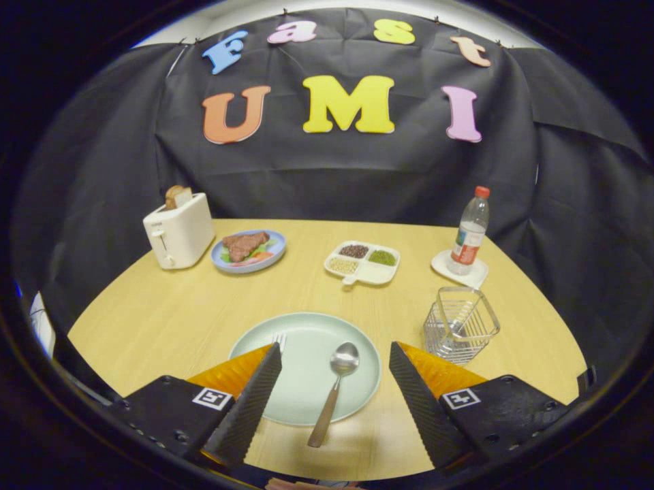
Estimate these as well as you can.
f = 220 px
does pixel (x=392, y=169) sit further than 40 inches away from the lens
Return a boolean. False
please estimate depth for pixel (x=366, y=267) It's roughly 0.473 meters from the lens.
